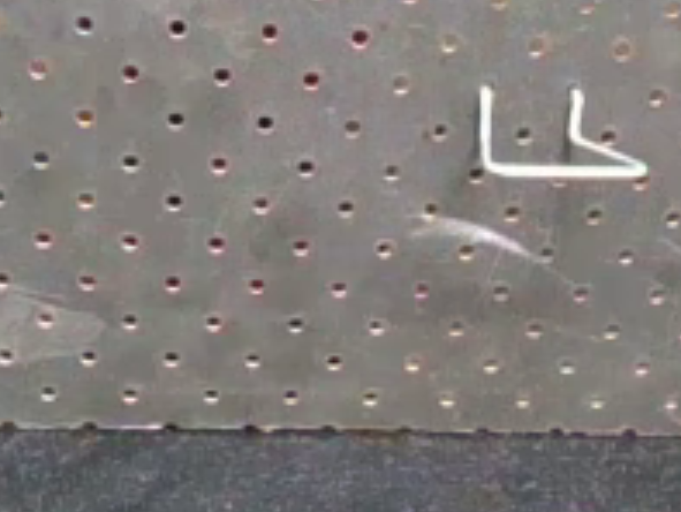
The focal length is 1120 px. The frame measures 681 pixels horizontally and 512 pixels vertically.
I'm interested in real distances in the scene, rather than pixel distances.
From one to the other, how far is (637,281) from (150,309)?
155 millimetres

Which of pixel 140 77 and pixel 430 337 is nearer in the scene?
pixel 140 77

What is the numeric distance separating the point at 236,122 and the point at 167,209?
0.034m

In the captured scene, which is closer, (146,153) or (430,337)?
(146,153)

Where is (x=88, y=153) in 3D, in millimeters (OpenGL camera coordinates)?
(-74, 30, -327)

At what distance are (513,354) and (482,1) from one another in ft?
0.378

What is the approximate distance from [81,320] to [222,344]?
45 millimetres

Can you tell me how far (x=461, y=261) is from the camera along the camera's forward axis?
13.97 inches

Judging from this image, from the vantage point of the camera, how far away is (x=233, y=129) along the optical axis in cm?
32.9

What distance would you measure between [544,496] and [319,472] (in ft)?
0.236

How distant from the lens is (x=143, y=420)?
364 mm

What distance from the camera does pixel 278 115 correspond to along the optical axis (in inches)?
12.97

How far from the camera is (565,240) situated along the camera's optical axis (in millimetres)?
355

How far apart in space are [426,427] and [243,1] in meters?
0.153

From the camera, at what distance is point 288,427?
1.215 feet

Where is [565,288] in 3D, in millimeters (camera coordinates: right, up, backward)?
(72, -11, -362)

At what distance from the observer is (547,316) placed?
1.198 ft

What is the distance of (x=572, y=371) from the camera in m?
0.374

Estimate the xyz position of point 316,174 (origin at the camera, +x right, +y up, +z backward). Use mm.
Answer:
(-7, 24, -338)

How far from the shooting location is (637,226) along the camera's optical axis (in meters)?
0.355
